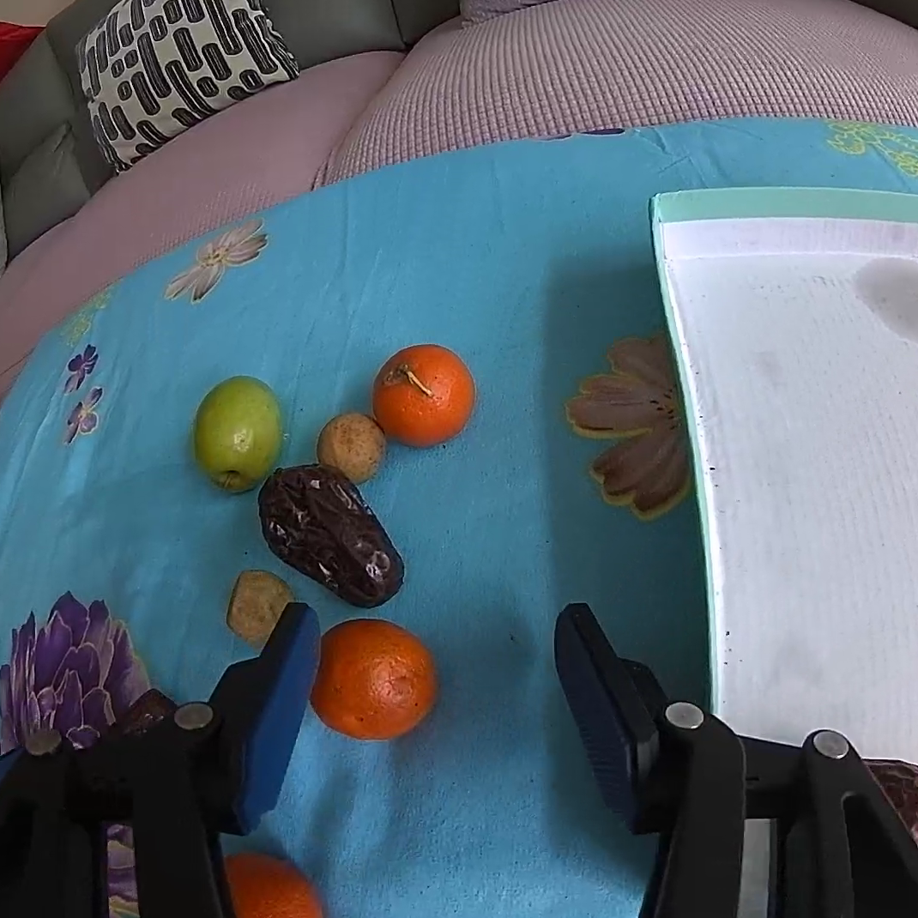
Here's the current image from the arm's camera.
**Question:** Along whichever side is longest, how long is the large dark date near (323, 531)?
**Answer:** Roughly 5.3 centimeters at its longest.

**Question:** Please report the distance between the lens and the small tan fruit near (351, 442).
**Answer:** That's 17.8 centimeters.

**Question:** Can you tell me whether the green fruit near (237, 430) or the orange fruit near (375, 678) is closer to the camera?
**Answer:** Looks like the orange fruit.

